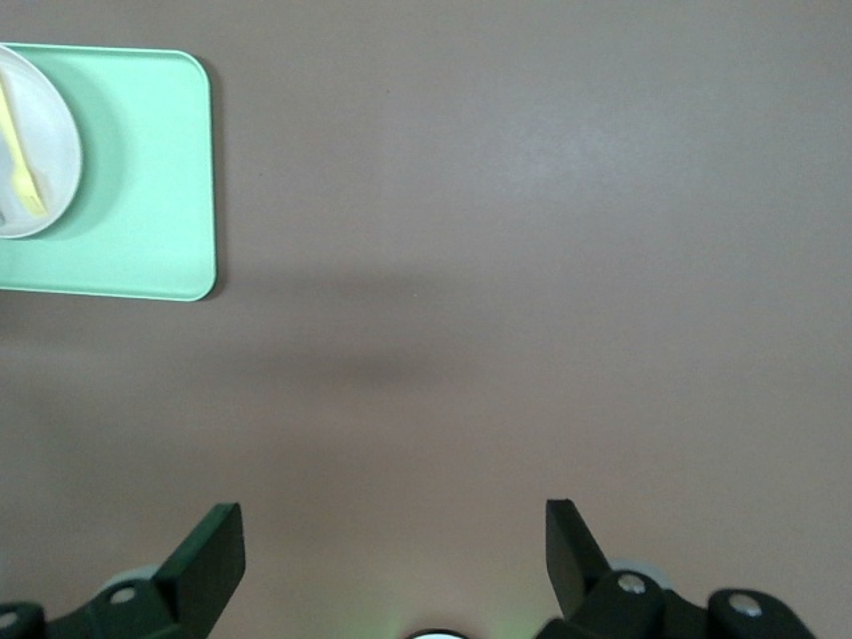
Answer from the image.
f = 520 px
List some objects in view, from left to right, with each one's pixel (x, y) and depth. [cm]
white plate: [48, 133]; 56.2 cm
mint green tray: [139, 222]; 57.9 cm

